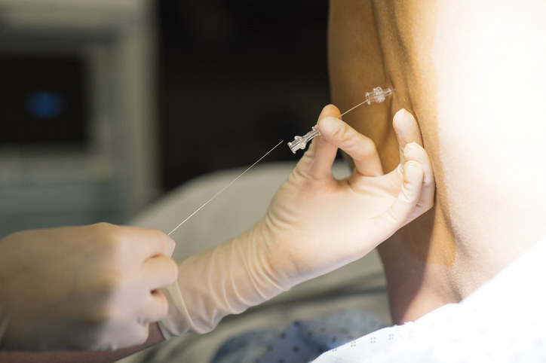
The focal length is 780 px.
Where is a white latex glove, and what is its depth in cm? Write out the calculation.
Position in the image: (307, 225)
Edges: (160, 327), (420, 146)
Span in the image = √((420 - 160)² + (327 - 146)²) = 317 px
Physical span ≈ 23.3 cm
Distance from the camera = focal length × physical span / span in the image = 780 × 23.3 / 317 = 57.3 cm
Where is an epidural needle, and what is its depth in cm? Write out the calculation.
Position in the image: (314, 131)
Edges: (289, 147), (389, 88)
Span in the image = √((389 - 289)² + (147 - 88)²) = 116 px
Physical span ≈ 8.6 cm
Distance from the camera = focal length × physical span / span in the image = 780 × 8.6 / 116 = 57.8 cm
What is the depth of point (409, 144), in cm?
53.5
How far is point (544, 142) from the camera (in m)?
0.477
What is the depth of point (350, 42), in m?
0.616
